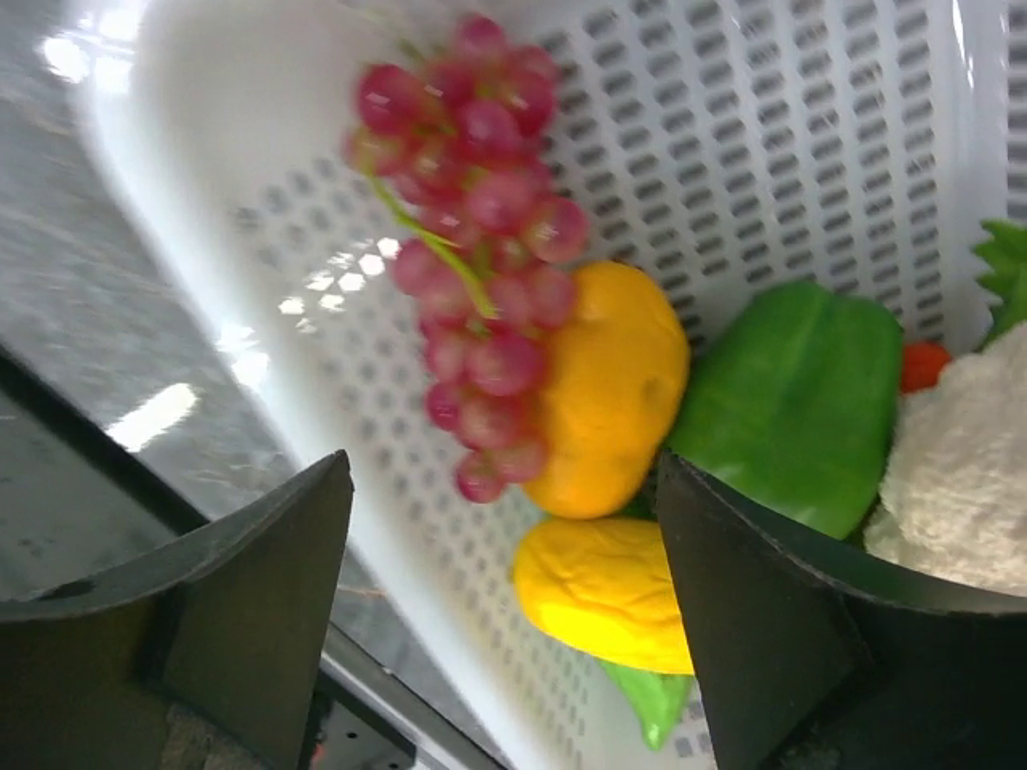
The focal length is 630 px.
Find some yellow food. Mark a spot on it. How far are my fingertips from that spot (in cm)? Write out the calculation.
Where the fingertips would meet: pixel (502, 474), depth ≈ 14.9 cm
Yellow food: pixel (594, 586), depth ≈ 20.9 cm
Ahead = object depth - fingertip depth = 20.9 - 14.9 = 6.0 cm
Right of the fingertips ≈ 3.0 cm
Down from the fingertips ≈ 4.6 cm
Total distance = sqrt(ahead^2 + right^2 + down^2) = sqrt(6.0^2 + 3.0^2 + 4.6^2) = 8.1 cm
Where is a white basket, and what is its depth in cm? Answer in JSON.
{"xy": [750, 145], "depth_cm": 22.1}
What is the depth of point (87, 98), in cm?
11.9
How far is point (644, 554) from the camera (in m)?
0.21
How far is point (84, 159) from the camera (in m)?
0.22
